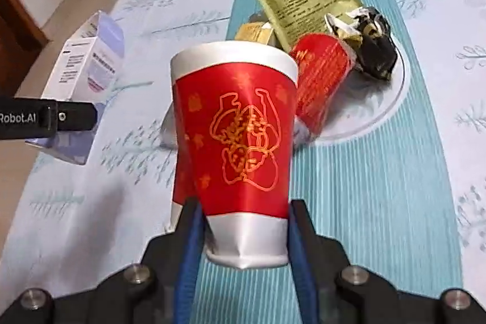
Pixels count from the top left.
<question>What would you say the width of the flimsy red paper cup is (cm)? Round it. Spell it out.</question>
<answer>Four centimetres</answer>
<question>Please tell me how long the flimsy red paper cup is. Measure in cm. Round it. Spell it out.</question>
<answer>Eight centimetres</answer>
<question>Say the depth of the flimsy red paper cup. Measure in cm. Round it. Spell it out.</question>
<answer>Eleven centimetres</answer>
